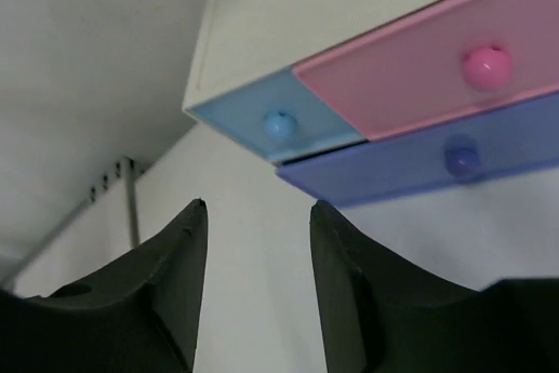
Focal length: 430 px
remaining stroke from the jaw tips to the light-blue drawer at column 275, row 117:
8.8 centimetres
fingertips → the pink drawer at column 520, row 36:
13.3 centimetres
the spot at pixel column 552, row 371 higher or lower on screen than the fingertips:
lower
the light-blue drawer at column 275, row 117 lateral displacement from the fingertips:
right by 0.8 centimetres
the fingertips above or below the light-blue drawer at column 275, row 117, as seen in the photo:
below
